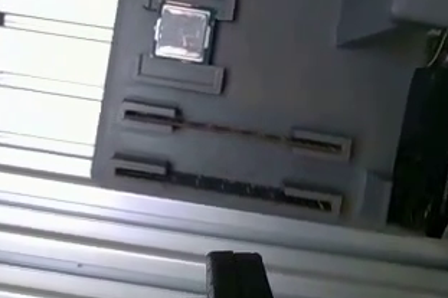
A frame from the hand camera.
From where the picture was taken, the processor chip is about 14 in away.
